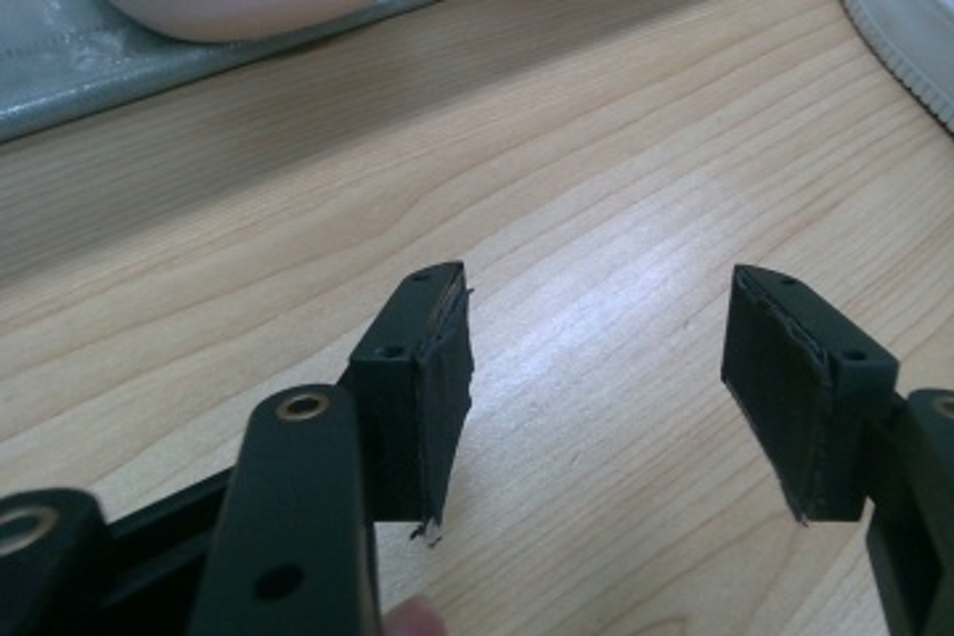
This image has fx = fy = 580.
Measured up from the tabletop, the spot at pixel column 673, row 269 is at 0 cm.
